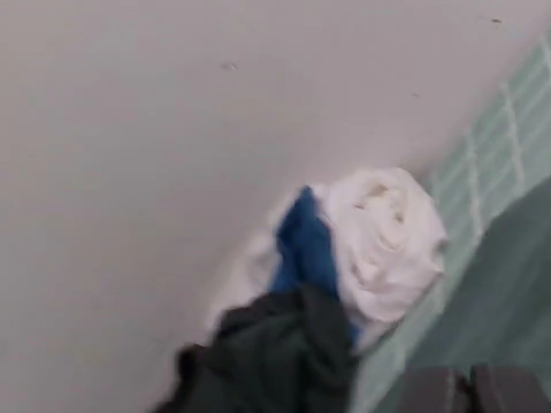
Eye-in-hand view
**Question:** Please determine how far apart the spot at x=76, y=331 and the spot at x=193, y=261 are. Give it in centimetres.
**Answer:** ~13.4 cm.

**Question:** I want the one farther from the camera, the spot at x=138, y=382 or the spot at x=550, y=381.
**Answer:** The spot at x=138, y=382.

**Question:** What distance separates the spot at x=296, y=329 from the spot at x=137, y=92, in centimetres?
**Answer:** ~23.2 cm.

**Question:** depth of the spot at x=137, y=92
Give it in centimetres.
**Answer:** ~84.1 cm.

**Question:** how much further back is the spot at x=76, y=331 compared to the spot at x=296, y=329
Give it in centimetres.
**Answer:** ~22.3 cm.

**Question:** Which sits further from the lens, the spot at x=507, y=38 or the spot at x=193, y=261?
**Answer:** The spot at x=193, y=261.

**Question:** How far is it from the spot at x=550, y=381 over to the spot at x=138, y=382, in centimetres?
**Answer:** ~59.7 cm.

